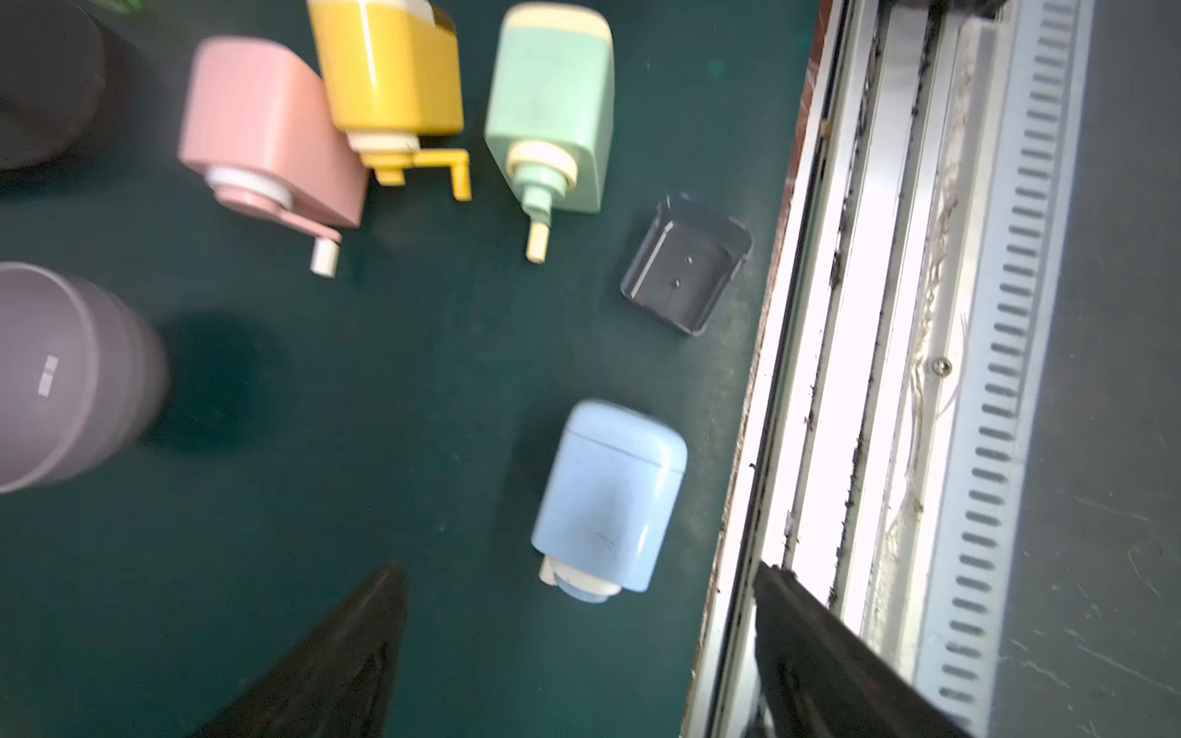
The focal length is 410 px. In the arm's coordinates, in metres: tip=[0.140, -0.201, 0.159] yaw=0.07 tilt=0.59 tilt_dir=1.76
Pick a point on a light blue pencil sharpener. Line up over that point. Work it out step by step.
Light blue pencil sharpener: at (612, 488)
Spot straight below the gripper: (600, 511)
Error right in the image ≈ 0.006 m
Error up in the image ≈ 0.009 m
Image right, in the arm's axes = (cos(yaw), sin(yaw)) = (cos(0.07), sin(0.07)) = (0.998, 0.070)
Image up, in the arm's axes = (-sin(yaw), cos(yaw)) = (-0.070, 0.998)
Move = error right × image right + error up × image up = 0.006 × (0.998, 0.070) + 0.009 × (-0.070, 0.998) = (0.005, 0.009) m
Goal = tip + move = (0.140, -0.201) + (0.005, 0.009) = (0.145, -0.192) m
Distance to move = √(0.005² + 0.009²) = 0.010 m
Already lined up (within 0.02 m)? 0.010 < 0.02, so yes
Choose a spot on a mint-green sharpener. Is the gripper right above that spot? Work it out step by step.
Mint-green sharpener: at (551, 109)
Spot straight below the gripper: (600, 511)
Error right in the image ≈ -0.020 m
Error up in the image ≈ 0.164 m
Image right, in the arm's axes = (cos(yaw), sin(yaw)) = (cos(0.07), sin(0.07)) = (0.998, 0.070)
Image up, in the arm's axes = (-sin(yaw), cos(yaw)) = (-0.070, 0.998)
Move = error right × image right + error up × image up = -0.020 × (0.998, 0.070) + 0.164 × (-0.070, 0.998) = (-0.031, 0.162) m
Goal = tip + move = (0.140, -0.201) + (-0.031, 0.162) = (0.109, -0.039) m
Distance to move = √((-0.031)² + 0.162²) = 0.165 m
Lined up (within 0.02 m)? 0.165 ≥ 0.02, so no
